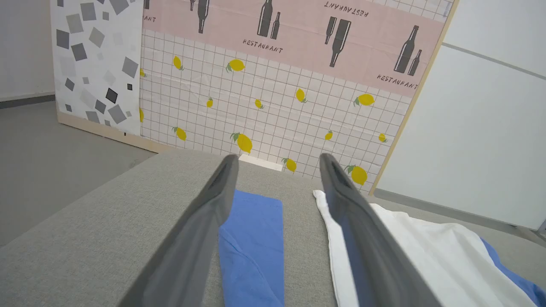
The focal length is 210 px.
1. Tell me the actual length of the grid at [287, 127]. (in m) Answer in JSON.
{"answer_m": 1.249}
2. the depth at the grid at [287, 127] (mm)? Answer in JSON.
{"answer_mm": 1012}
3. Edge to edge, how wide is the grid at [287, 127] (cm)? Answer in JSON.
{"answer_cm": 46.8}
